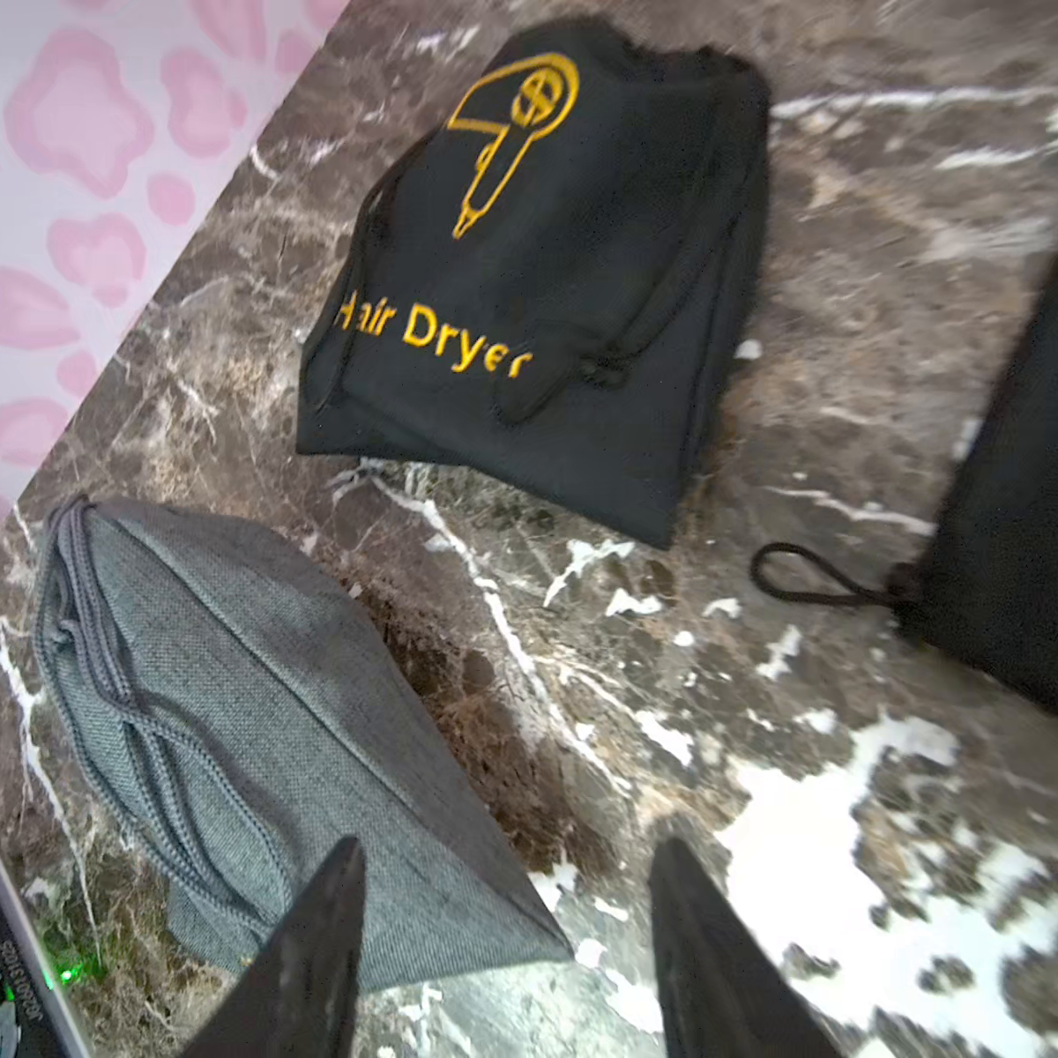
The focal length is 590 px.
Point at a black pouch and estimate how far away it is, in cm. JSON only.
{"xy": [524, 339], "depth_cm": 22.2}
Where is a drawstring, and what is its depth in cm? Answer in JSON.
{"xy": [900, 592], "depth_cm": 19.6}
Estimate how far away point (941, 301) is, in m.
0.227
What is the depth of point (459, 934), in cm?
17.9
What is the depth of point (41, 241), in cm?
41.6
